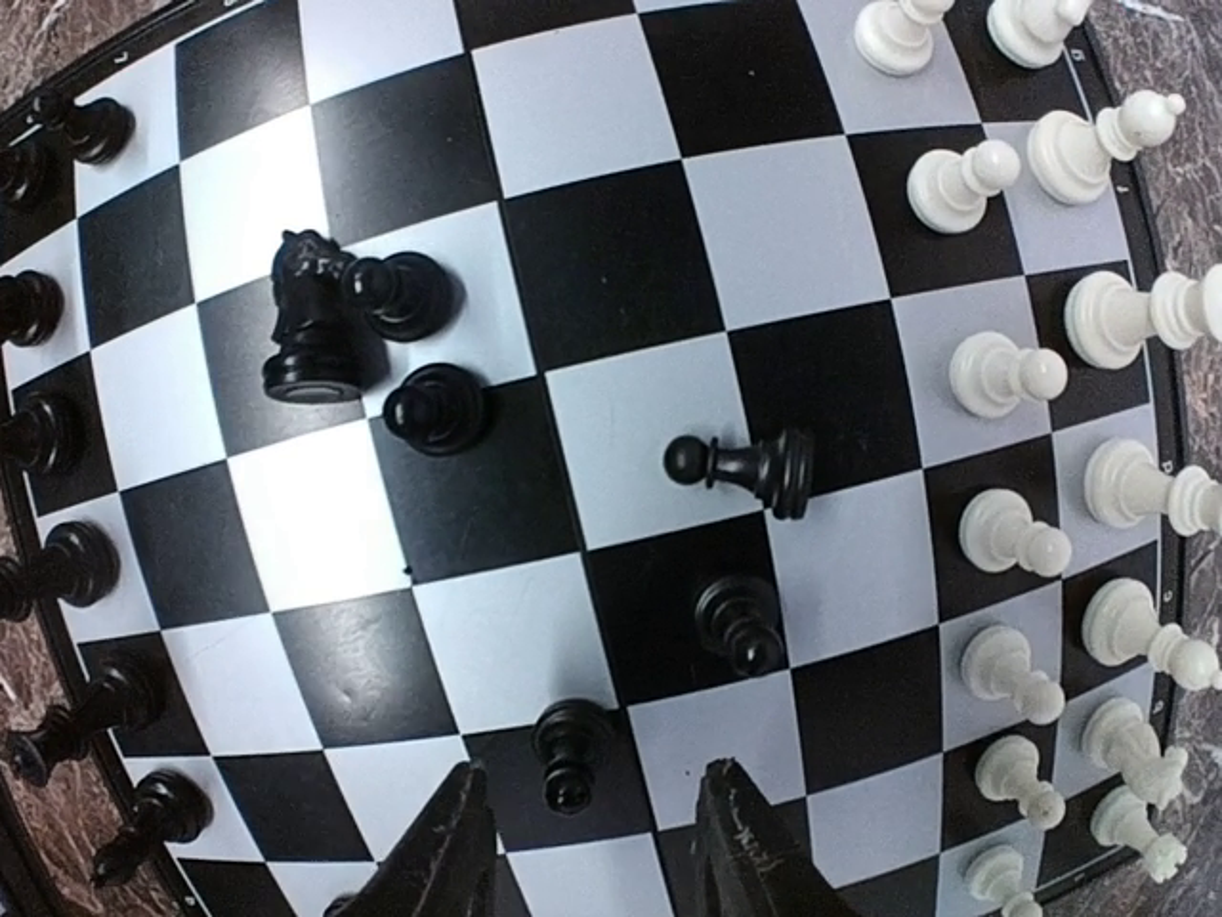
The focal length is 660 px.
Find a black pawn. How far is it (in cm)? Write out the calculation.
Location: (774, 469)
Endpoints: (669, 473), (812, 473)
Apparent size = 812 - 669 = 143 px
Physical size: about 2.3 cm
Depth = focal length * physical size / apparent size = 660 * 2.3 / 143 = 10.6 cm
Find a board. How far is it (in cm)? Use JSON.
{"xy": [655, 186], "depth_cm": 10.6}
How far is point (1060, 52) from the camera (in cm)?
9.9
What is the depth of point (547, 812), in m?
0.121
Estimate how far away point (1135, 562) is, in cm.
11.1
